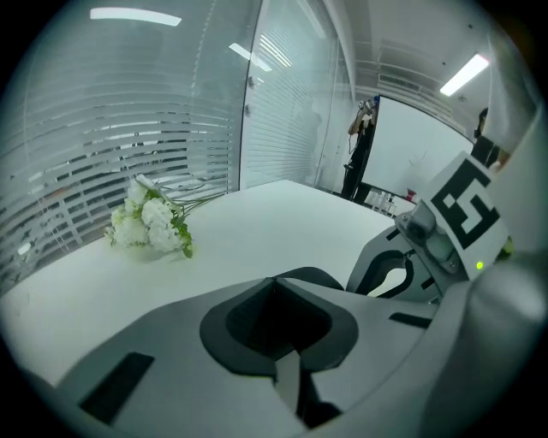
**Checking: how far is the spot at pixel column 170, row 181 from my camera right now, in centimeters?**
26.5 cm.

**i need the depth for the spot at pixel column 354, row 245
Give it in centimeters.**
28.2 cm.

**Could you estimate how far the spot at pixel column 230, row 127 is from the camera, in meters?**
0.340 m.

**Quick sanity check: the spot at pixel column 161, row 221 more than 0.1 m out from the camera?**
Yes.

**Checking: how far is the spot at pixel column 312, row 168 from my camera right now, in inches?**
45.2 in.

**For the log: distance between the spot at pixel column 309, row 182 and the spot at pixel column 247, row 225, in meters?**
1.102 m.

